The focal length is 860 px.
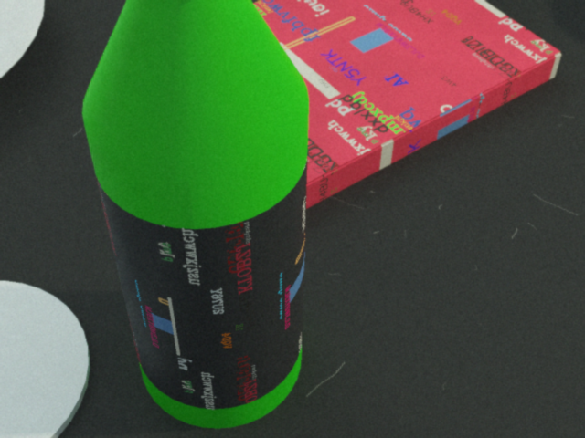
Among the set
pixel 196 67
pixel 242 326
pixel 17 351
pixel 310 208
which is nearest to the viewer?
pixel 196 67

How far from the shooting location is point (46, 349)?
0.348m

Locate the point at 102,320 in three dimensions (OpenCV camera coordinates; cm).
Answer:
(-8.0, 4.3, 36.3)

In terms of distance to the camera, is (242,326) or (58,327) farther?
(58,327)

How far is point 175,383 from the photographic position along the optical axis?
311mm

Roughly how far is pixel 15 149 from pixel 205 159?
0.779 feet

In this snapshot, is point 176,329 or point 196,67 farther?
point 176,329

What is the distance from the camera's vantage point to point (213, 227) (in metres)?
0.243

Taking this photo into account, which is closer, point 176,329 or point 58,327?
point 176,329

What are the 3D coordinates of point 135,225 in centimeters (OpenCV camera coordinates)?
(-4.6, 0.2, 24.9)

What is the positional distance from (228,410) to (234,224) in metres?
0.104

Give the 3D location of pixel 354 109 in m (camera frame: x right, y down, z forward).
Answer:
(0.031, -0.055, 0.430)

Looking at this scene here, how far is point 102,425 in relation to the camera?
33.1 centimetres

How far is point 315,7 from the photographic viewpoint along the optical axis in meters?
0.488

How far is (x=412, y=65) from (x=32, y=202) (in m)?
0.206

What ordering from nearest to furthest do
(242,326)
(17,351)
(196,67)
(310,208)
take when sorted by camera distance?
(196,67), (242,326), (17,351), (310,208)

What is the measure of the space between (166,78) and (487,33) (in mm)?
298

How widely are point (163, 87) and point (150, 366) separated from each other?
13.1 centimetres

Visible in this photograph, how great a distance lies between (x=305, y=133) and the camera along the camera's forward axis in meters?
0.250

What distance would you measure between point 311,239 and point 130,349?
0.097m

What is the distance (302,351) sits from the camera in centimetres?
35.4

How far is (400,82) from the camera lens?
0.444 m

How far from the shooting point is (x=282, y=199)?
0.822 ft
